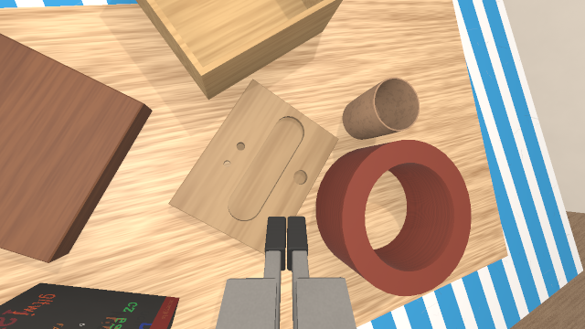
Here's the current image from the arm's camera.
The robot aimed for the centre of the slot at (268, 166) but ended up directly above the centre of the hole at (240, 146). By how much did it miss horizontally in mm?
25
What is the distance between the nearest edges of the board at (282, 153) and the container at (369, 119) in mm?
15
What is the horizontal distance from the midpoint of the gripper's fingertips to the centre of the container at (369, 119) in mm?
116
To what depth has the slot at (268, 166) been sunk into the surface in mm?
4
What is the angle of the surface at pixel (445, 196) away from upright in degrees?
1
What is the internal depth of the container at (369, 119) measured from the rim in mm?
43
